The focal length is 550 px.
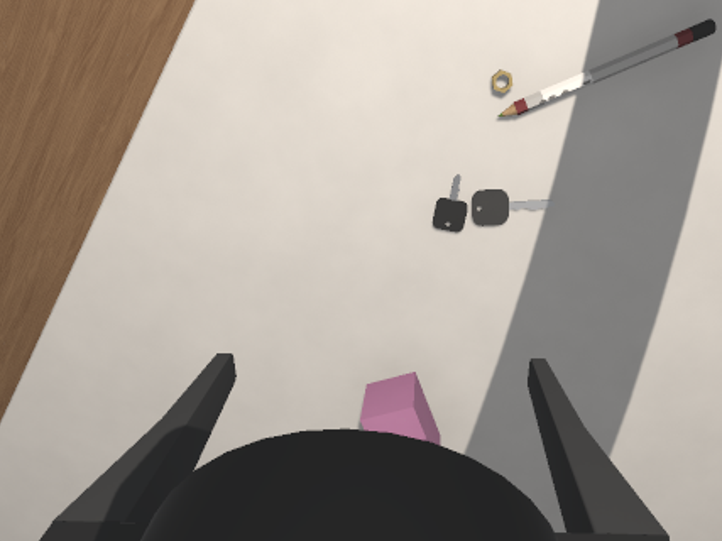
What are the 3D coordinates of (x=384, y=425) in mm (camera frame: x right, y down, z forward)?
(20, 124, 438)

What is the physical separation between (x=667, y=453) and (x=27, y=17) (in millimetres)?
1169

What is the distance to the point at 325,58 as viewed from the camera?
376 millimetres

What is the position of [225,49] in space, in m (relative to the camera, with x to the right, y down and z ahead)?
(-0.091, -0.150, 0.383)

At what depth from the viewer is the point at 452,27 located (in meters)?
0.358

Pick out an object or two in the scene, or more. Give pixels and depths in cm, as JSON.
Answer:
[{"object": "nut", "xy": [508, 85], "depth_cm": 36.1}, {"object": "block", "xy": [399, 409], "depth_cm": 43.1}, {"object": "key", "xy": [450, 210], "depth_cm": 40.5}, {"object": "pencil", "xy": [612, 68], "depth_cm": 34.6}]

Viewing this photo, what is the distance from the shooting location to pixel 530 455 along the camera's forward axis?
49.4cm

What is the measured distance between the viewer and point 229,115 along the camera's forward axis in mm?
401

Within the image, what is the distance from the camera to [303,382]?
1.606 ft

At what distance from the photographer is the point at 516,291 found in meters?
0.429

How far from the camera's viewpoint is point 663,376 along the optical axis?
1.456ft

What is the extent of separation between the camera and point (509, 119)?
14.81 inches
